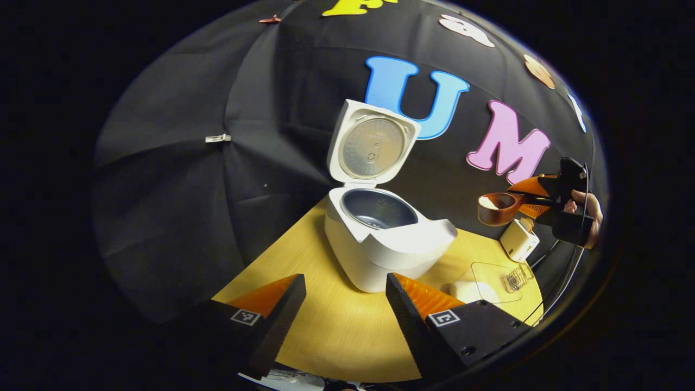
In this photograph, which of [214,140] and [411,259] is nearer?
[411,259]

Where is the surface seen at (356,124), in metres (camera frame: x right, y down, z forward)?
(0.022, -0.202, 0.374)

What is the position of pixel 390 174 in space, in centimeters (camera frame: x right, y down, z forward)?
(13.8, -9.3, 53.4)

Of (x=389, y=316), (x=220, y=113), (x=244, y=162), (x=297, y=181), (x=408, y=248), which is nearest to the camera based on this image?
(x=408, y=248)

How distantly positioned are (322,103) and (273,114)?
201 mm

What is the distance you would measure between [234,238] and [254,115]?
1.879ft

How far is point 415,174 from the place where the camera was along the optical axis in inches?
23.33

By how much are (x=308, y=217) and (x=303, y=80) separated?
0.56 m

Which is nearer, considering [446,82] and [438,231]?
[438,231]

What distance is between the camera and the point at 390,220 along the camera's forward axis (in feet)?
1.72

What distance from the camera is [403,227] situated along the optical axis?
291mm

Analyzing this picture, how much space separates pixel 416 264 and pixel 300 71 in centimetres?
73.0

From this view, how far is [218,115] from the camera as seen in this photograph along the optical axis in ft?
1.30

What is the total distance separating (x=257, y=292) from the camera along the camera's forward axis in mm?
100

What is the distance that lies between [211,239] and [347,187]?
0.59m

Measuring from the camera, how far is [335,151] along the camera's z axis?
0.40m

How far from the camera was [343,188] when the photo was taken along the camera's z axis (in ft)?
1.58

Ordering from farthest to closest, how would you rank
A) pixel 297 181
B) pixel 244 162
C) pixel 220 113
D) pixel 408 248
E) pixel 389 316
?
pixel 297 181
pixel 244 162
pixel 220 113
pixel 389 316
pixel 408 248

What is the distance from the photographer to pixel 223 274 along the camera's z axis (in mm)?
596

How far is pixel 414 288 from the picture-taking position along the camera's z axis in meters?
0.11

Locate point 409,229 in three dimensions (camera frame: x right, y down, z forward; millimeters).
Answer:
(109, 59, 289)

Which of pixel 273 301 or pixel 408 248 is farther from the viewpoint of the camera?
pixel 408 248

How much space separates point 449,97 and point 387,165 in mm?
342
